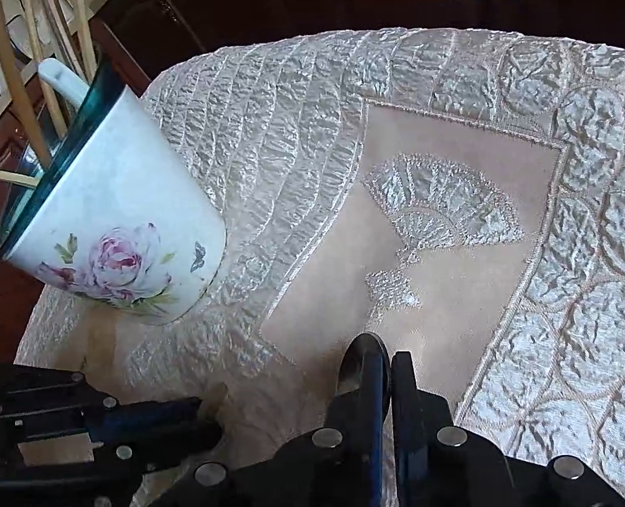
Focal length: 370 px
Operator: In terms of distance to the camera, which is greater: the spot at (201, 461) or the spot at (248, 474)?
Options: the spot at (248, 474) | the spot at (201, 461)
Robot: the spot at (201, 461)
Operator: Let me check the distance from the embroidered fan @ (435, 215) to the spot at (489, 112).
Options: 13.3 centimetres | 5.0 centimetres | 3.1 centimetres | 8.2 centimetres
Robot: 5.0 centimetres
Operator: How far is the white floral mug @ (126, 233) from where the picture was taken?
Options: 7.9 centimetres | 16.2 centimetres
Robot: 16.2 centimetres
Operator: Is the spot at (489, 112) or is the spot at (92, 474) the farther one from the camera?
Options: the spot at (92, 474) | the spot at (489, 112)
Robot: the spot at (489, 112)
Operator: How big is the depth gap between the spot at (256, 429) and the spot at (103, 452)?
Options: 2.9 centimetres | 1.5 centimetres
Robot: 2.9 centimetres
